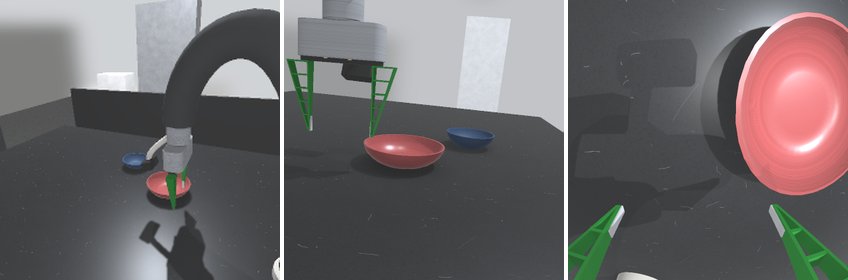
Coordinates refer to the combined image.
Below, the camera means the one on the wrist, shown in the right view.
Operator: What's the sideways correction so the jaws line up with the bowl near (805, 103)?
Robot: 8.9 cm to the right.
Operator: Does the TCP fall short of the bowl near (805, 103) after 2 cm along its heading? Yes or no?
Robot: yes
